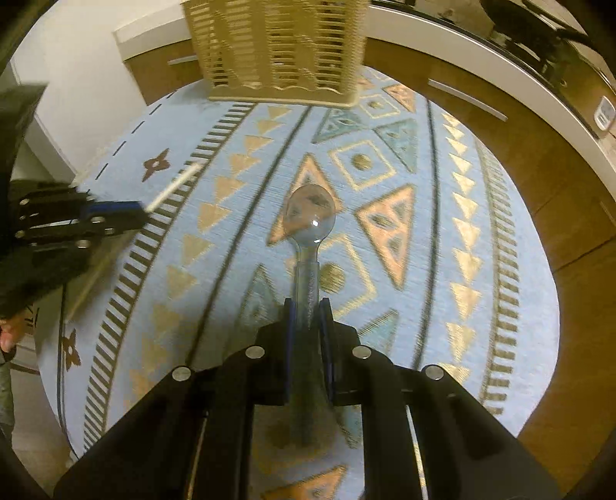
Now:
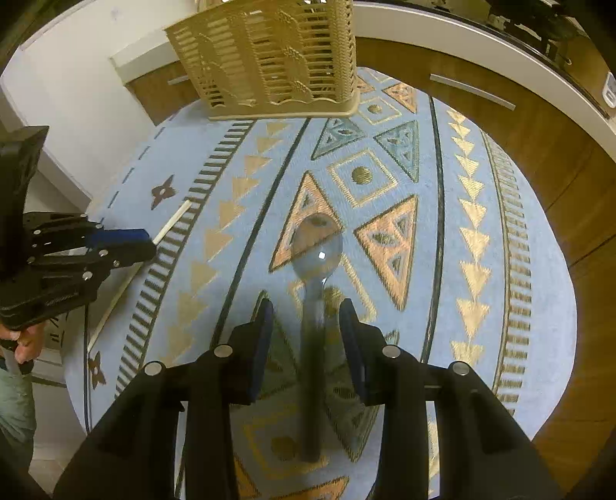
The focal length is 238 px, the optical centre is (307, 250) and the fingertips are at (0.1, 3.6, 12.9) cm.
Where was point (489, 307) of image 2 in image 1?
[481, 293]
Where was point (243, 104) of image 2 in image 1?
[246, 86]
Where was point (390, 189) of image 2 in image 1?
[389, 177]
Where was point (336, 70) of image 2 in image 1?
[345, 62]
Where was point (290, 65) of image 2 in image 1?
[300, 53]
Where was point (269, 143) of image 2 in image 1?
[271, 125]
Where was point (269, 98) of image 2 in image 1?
[274, 82]
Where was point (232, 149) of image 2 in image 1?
[232, 127]
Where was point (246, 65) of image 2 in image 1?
[256, 48]
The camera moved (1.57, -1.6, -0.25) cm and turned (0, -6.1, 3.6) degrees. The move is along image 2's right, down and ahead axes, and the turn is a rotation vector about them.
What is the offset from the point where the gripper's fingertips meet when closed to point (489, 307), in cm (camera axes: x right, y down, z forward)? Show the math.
Match in image 1: (481, 293)
Lens distortion: large, but it has little effect on this depth
With the camera's turn undone = (481, 293) rotated by (0, 6.1, -3.6) degrees = (526, 284)
Shift in x = 526 − 489 = 37 px
Pixels from centre = 526 − 307 = 219 px
Depth = (focal length × move right − pixels from centre × move ahead) ÷ shift = (238 × 1.57 − 219 × (-0.25)) ÷ 37 = (373.66 − (-54.75)) ÷ 37 = 428.41 ÷ 37 = 11.6 cm
Right of the camera ≈ 11.8 cm
Down from the camera ≈ 3.7 cm
Offset = (right, down, depth) − fingertips = (11.8, 3.7, 11.6) − (0.1, 3.6, 12.9) = (11.7, 0.1, -1.3) cm
If I closed now, would that point be between the fingertips? no
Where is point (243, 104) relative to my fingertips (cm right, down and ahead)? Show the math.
Match in image 1: (246, 86)
Lens distortion: too large to triangulate
Depth by eye ≈ 22.1 cm
Right of the camera ≈ -7.1 cm
Down from the camera ≈ -16.2 cm
Offset = (right, down, depth) − fingertips = (-7.1, -16.2, 22.1) − (0.1, 3.6, 12.9) = (-7.2, -19.8, 9.2) cm
If I closed now, would that point be between the fingertips? no
